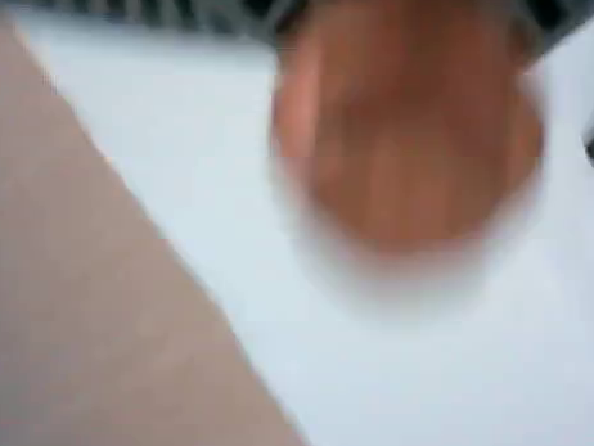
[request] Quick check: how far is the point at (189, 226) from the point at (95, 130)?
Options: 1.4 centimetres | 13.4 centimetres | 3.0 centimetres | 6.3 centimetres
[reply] 6.3 centimetres
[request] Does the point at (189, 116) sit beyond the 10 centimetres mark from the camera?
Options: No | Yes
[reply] Yes
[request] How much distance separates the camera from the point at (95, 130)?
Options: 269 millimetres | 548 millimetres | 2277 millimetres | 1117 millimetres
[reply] 269 millimetres
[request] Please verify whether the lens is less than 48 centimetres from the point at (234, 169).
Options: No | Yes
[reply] Yes
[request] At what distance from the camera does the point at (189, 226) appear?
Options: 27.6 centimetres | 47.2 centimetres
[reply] 27.6 centimetres
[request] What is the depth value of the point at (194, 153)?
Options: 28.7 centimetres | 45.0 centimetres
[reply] 28.7 centimetres
